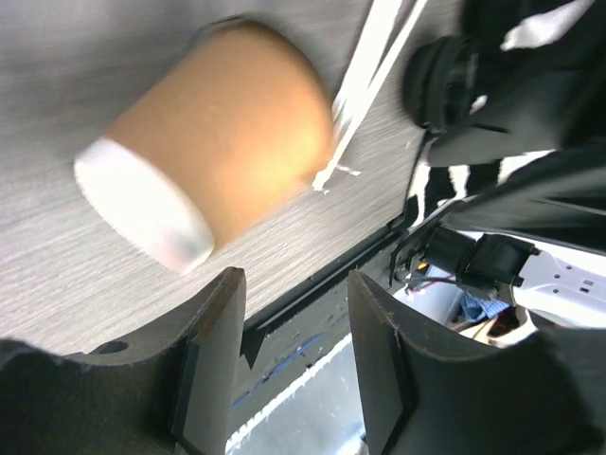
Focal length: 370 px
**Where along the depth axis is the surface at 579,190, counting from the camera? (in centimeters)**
14.7 centimeters

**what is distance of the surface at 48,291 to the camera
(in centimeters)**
19.9 centimeters

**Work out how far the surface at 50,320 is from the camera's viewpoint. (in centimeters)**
20.6 centimeters

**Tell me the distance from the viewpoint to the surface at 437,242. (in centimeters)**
53.9 centimeters

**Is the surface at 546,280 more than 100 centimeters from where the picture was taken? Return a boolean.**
false

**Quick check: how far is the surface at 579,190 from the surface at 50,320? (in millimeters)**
268 millimeters

